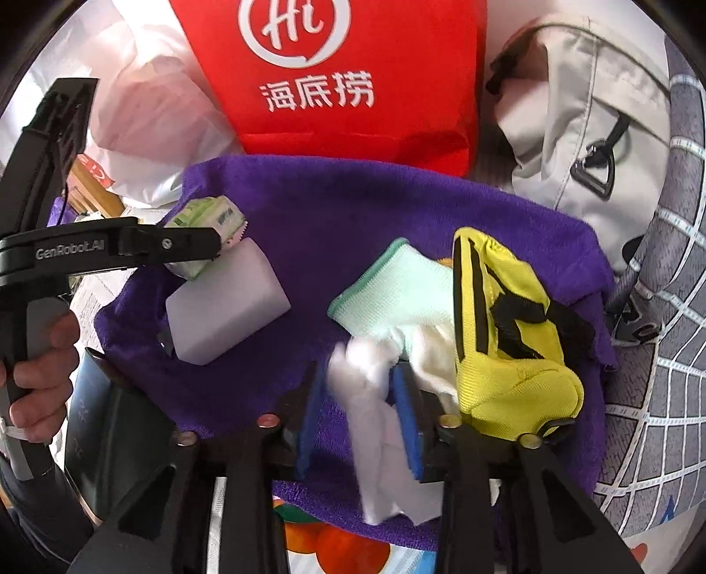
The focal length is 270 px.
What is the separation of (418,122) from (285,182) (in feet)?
0.39

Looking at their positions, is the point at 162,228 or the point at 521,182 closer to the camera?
the point at 162,228

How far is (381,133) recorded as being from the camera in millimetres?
170

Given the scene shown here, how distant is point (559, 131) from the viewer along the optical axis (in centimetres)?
11.9

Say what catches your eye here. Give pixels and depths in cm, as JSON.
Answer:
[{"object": "white tissue wad", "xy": [371, 424], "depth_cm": 10.9}, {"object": "purple towel", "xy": [353, 212], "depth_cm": 20.0}]

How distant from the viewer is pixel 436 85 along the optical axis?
0.12m

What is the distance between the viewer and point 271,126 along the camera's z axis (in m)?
0.20

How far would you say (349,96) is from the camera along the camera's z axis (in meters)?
0.15

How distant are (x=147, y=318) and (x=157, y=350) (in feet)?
0.11

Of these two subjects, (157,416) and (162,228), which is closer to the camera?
(162,228)

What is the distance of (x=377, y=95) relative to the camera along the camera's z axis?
0.468 feet

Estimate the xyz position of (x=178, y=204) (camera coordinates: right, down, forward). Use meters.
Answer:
(-0.174, -0.093, 0.209)

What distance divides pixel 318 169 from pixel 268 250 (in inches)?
2.97

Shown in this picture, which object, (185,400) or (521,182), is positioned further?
(521,182)

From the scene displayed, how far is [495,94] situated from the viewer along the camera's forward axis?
148 millimetres

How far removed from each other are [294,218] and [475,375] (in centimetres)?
18.3

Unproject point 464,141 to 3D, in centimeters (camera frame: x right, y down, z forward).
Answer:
(7.4, -11.0, 15.6)

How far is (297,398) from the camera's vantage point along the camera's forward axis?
0.09m
